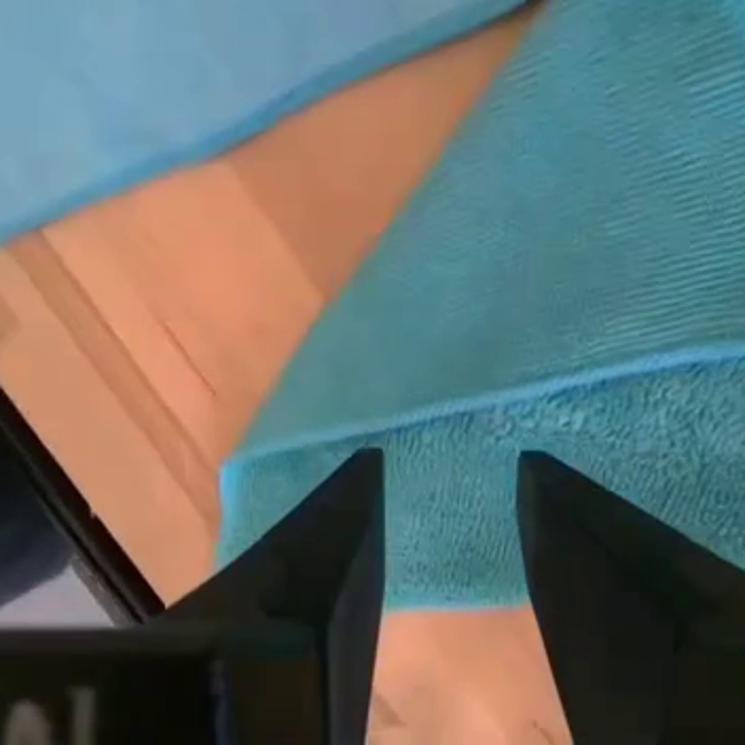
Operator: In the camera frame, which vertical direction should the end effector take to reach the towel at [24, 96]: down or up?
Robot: up
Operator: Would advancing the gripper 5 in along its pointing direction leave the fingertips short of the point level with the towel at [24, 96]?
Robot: yes
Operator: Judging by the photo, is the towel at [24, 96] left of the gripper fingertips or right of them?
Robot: left
